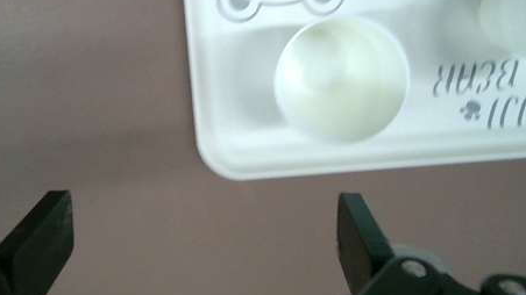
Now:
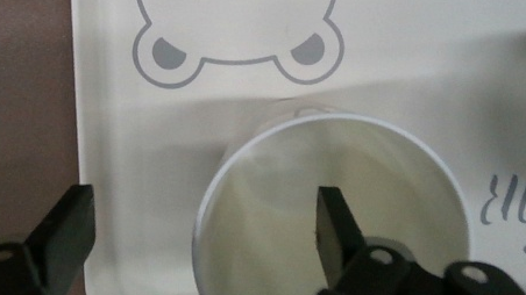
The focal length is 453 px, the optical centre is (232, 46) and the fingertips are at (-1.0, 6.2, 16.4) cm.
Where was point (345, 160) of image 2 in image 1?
[348, 58]
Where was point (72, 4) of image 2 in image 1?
out of view
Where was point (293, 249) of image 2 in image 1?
[321, 108]
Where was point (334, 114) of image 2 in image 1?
[340, 21]
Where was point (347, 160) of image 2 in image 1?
[349, 58]
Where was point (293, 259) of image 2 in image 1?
[322, 112]
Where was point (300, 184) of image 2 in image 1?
[321, 73]
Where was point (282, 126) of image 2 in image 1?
[312, 29]
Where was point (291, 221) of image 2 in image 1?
[318, 96]
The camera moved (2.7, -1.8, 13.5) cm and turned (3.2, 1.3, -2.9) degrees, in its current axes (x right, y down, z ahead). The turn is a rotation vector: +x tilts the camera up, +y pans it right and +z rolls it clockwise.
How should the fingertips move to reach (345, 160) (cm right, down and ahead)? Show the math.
Match in image 1: (348, 58)
Lens distortion: small
Corrected for the turn = (348, 58) rotated by (-3.2, -1.3, 2.9) degrees = (336, 89)
Shift in y = 89 - 160 = -71 px
Pixels from centre = 89 - 46 = 43 px
Depth = (focal length * move down - pixels from centre * move ahead) / shift = (453 * (-1.8) - 43 * 13.5) / (-71) = (-815.4 - 580.5) / (-71) = -1395.9 / (-71) = 19.7 cm
Right of the camera = (x - centre x) * depth / focal length = (345 - 232) * 19.7 / 453 = 4.9 cm
Down from the camera = (y - centre y) * depth / focal length = (160 - 46) * 19.7 / 453 = 5.0 cm
From the fingertips = (right, down, depth) - fingertips = (4.9, 5.0, 19.7) - (-1.0, 6.2, 16.4) = (5.9, -1.2, 3.3) cm
Would the fingertips close on that exact spot? no
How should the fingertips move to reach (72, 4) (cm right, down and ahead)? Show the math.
Match in image 1: out of view, so can't triangulate
Depth: about 19.0 cm
Right of the camera = (x - centre x) * depth / focal length = (72 - 232) * 19.0 / 453 = -6.7 cm
Down from the camera = (y - centre y) * depth / focal length = (4 - 46) * 19.0 / 453 = -1.8 cm
From the fingertips = (right, down, depth) - fingertips = (-6.7, -1.8, 19.0) - (-1.0, 6.2, 16.4) = (-5.7, -8.0, 2.6) cm
Would the fingertips close on that exact spot? no
